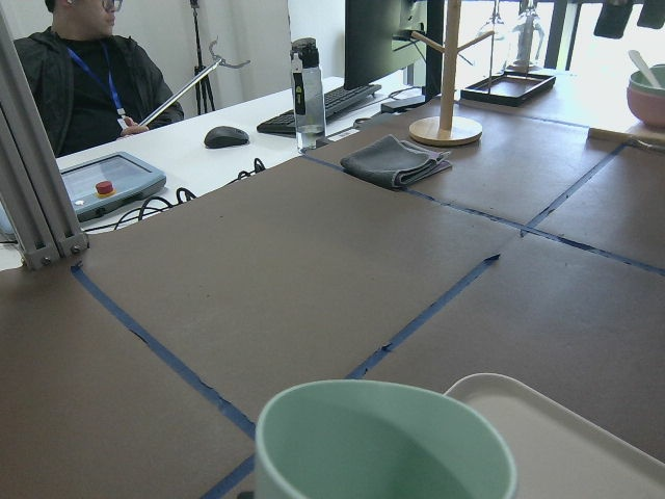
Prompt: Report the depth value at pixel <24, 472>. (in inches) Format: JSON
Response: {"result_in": 13.0}

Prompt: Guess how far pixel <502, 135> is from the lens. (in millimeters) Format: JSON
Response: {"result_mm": 850}

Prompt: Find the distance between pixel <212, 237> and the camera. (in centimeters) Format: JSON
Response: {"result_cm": 59.7}

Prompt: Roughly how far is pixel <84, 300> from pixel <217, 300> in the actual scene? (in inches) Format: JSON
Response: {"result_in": 5.5}

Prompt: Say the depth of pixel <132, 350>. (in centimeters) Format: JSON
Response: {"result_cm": 43.0}

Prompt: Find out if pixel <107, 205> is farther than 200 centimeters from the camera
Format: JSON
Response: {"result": false}

